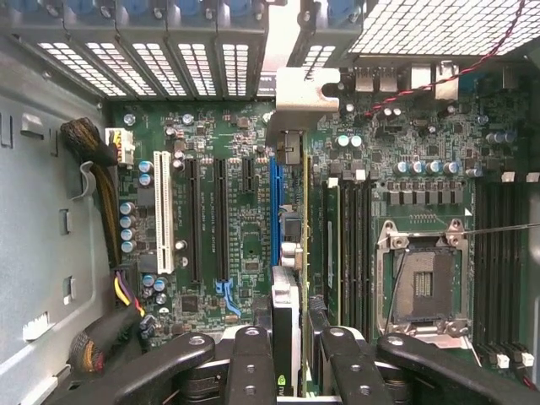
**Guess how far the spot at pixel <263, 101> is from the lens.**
24.7 centimetres

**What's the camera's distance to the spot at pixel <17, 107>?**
14.5 centimetres

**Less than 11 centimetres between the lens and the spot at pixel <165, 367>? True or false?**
true

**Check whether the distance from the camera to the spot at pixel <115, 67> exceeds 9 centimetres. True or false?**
true

